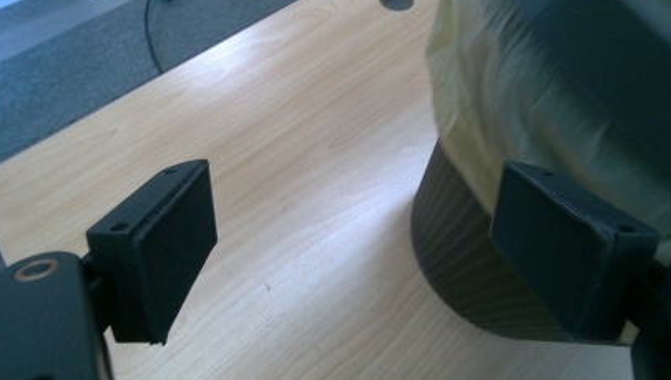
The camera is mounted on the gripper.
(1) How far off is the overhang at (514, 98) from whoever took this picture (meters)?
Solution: 0.124 meters.
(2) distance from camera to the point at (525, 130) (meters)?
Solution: 0.114 meters.
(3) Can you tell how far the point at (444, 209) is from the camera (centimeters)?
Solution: 24.7 centimeters.
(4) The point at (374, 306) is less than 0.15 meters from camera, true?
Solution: No.
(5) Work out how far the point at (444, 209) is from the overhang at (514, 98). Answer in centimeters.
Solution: 13.2 centimeters.
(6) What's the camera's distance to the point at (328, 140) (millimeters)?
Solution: 405 millimeters.
